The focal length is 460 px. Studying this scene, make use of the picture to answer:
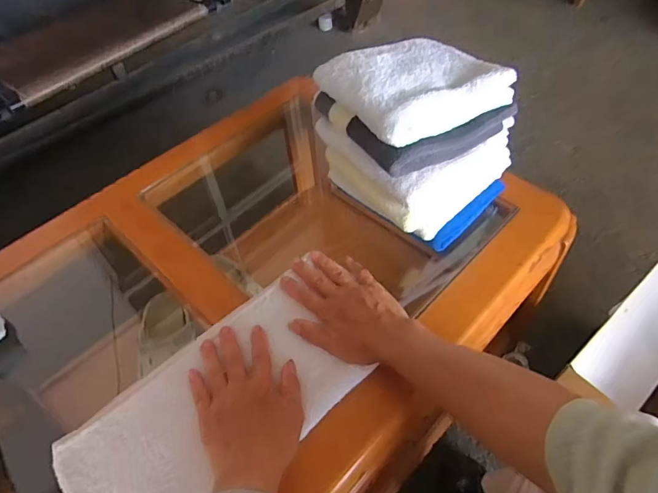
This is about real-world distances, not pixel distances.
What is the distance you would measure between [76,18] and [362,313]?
1.355 meters

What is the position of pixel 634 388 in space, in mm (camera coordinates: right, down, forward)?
(431, 200, 643)

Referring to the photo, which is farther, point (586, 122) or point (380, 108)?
point (586, 122)

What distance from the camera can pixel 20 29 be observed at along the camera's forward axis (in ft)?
4.321

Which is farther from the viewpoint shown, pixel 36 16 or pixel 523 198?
pixel 36 16

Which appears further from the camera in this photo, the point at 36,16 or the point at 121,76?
the point at 36,16

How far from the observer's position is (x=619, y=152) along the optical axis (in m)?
1.365

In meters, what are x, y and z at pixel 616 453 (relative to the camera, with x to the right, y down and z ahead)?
(0.169, 0.122, 0.267)

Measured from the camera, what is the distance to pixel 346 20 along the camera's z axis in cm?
167.0

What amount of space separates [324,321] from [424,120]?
9.53 inches

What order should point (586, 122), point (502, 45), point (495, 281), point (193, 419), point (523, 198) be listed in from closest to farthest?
point (193, 419)
point (495, 281)
point (523, 198)
point (586, 122)
point (502, 45)

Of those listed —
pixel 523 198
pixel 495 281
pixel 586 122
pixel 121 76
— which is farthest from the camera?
pixel 586 122

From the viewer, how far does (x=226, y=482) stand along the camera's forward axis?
15.34 inches

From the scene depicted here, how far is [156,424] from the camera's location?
0.459 metres

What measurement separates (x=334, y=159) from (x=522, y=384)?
373 mm

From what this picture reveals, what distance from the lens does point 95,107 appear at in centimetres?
119.4

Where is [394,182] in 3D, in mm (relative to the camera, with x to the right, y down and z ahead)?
(74, -73, 519)

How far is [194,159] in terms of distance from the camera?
77.3 cm

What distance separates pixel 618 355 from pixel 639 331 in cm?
6.1

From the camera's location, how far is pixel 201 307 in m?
0.564

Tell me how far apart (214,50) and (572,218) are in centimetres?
112.9

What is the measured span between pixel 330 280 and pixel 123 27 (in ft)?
4.300

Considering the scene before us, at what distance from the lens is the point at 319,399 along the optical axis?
1.547 feet
